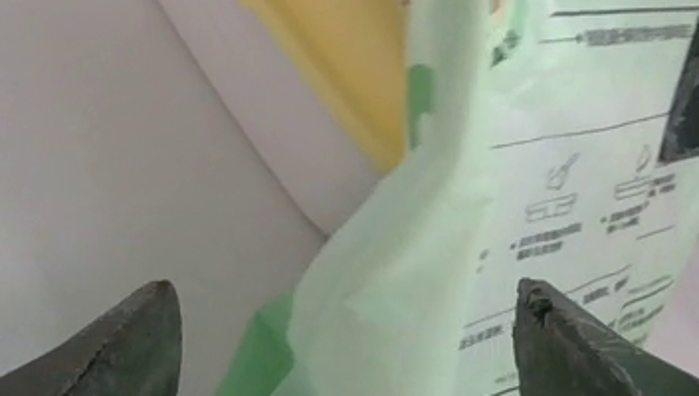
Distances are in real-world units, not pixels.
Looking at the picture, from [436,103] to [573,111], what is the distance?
0.298ft

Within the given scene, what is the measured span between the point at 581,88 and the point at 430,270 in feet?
0.31

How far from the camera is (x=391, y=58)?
1.099ft

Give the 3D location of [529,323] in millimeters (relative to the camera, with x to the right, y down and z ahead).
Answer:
(29, 20, 135)

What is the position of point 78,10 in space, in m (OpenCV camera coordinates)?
(-0.133, -0.092, 0.418)

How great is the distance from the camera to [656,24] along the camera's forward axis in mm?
270

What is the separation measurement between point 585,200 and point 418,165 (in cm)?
10.5

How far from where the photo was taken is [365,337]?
0.19 metres

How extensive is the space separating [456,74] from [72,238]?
8.67 inches

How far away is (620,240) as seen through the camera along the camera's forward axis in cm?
28.4

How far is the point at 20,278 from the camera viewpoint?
0.31 metres

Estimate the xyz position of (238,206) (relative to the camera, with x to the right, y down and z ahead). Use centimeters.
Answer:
(-5.0, 0.4, 38.8)

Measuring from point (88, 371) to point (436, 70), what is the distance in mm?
88

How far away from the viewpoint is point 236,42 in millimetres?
391

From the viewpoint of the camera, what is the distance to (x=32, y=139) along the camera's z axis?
0.35m

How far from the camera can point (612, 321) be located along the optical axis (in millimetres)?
300

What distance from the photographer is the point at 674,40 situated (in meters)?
0.28
